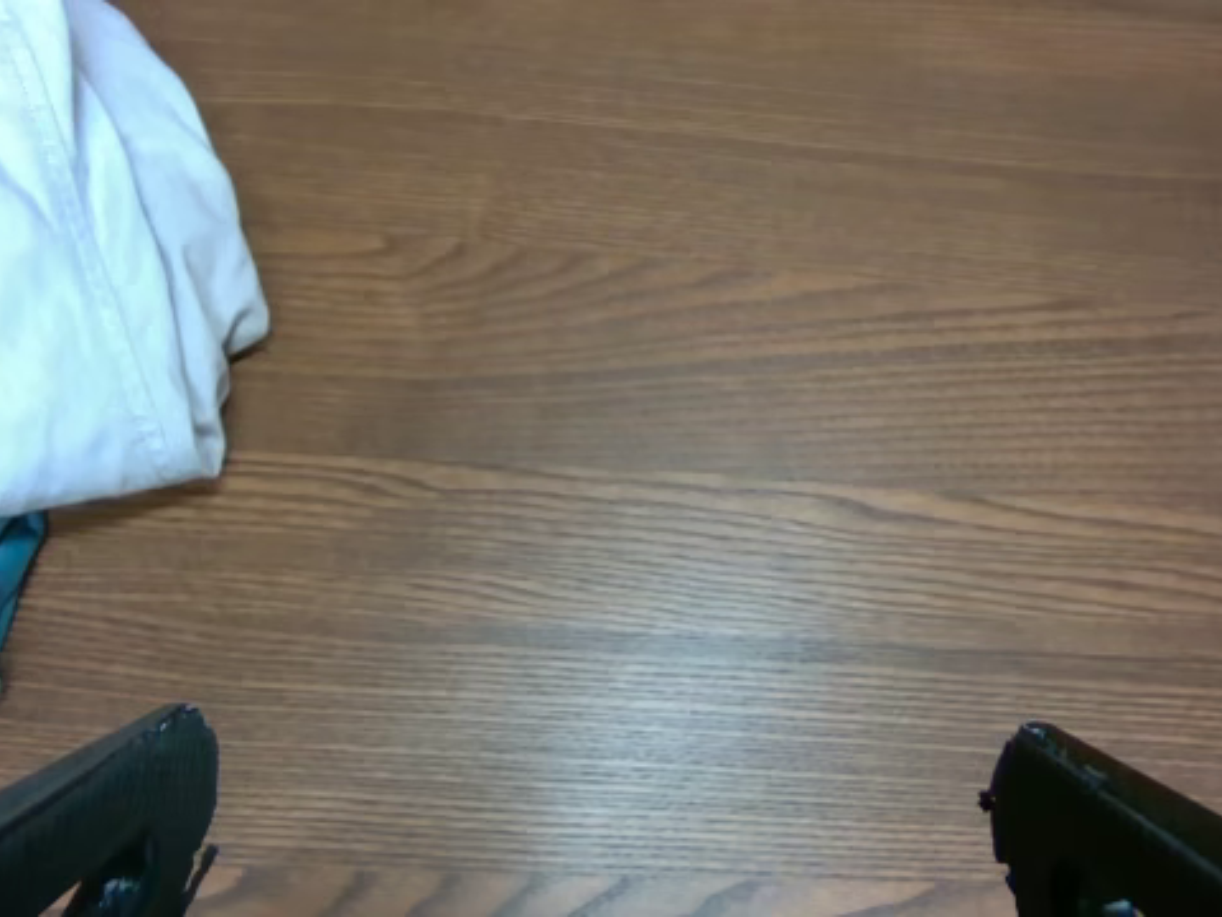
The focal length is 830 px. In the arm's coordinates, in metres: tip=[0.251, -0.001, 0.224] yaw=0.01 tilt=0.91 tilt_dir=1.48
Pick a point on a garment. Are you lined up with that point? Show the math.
Garment: pixel (29, 301)
Where the gripper would land if lowered vertically: (529, 827)
Error right in the image ≈ -0.192 m
Error up in the image ≈ 0.171 m
Image right, in the arm's axes = (cos(yaw), sin(yaw)) = (cos(0.01), sin(0.01)) = (1.000, 0.010)
Image up, in the arm's axes = (-sin(yaw), cos(yaw)) = (-0.010, 1.000)
Move = error right * image right + error up * image up = -0.192 * (1.000, 0.010) + 0.171 * (-0.010, 1.000) = (-0.194, 0.169) m
Goal = tip + move = (0.251, -0.001) + (-0.194, 0.169) = (0.057, 0.168) m
Distance to move = sqrt((-0.194)^2 + 0.169^2) = 0.257 m
Lined up (within 0.02 m)? 0.257 >= 0.02, so no
